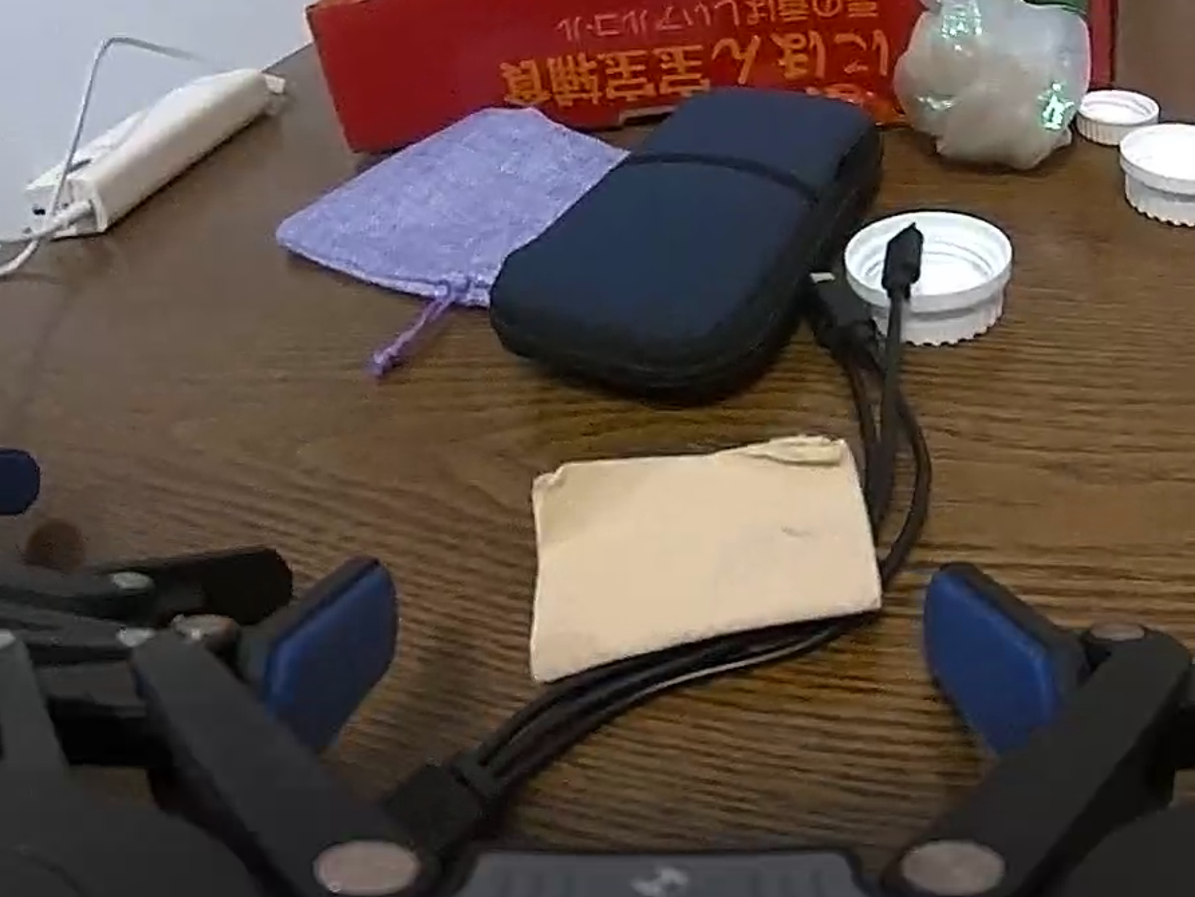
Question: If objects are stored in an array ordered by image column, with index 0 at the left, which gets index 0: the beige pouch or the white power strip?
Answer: The white power strip.

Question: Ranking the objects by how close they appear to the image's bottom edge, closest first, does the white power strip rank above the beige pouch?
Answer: No.

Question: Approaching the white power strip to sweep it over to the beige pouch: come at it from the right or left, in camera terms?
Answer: Left.

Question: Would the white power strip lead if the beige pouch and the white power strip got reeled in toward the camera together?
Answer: No.

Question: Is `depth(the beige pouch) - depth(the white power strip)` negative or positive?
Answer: Negative.

